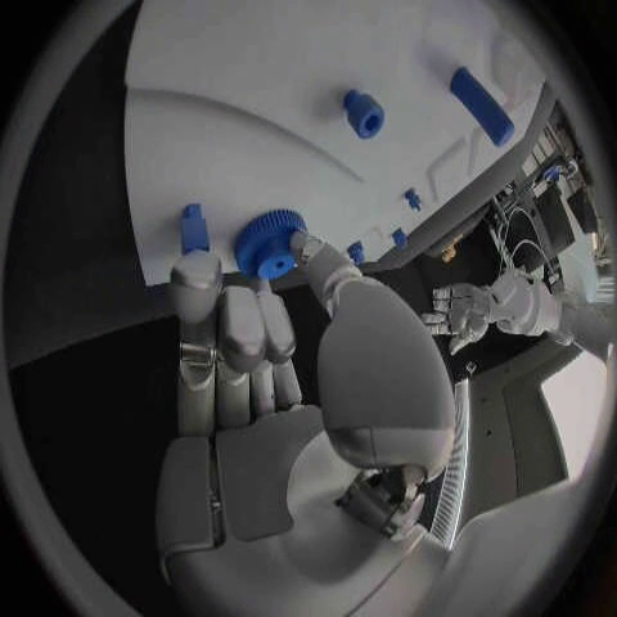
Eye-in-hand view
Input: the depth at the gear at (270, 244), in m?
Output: 0.117 m or so.
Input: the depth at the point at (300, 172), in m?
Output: 0.094 m or so.
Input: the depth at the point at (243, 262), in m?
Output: 0.124 m or so.
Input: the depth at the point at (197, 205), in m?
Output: 0.078 m or so.
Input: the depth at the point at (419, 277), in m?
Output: 2.377 m or so.
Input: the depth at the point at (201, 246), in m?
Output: 0.073 m or so.
